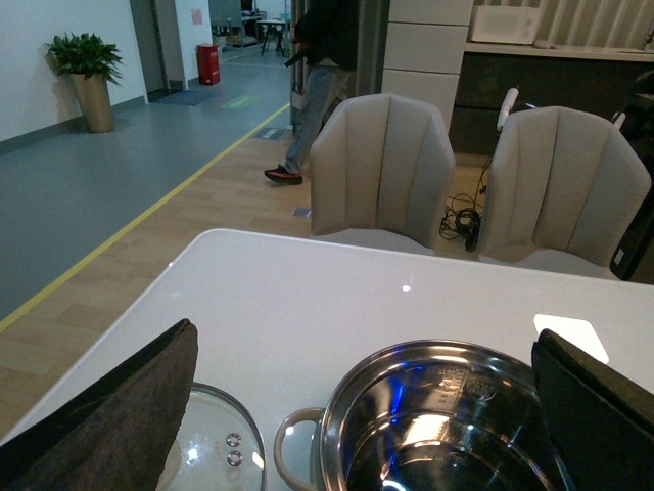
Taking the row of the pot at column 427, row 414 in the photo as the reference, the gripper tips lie above it.
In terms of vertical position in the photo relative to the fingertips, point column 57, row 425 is further down.
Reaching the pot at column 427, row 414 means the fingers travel 9.2 cm to the right, 27.1 cm down and 19.0 cm forward.
